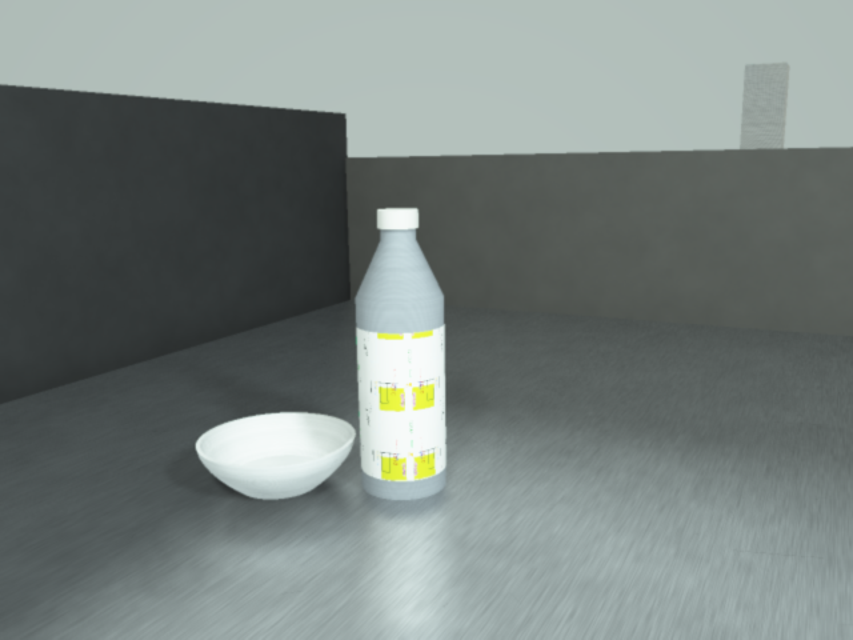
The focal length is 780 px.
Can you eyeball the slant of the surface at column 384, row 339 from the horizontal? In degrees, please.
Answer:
90°
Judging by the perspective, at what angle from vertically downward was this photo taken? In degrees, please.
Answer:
78°
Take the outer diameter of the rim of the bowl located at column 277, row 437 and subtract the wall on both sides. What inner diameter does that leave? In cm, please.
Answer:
11.6 centimetres
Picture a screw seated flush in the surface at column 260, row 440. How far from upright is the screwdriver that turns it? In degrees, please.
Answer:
51°
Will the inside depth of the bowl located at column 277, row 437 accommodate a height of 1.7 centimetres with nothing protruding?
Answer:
yes
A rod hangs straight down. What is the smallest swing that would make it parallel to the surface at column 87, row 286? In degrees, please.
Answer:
0°
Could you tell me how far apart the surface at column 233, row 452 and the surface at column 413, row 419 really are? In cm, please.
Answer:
16.5 centimetres
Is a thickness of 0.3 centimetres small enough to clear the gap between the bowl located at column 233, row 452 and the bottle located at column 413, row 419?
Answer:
yes
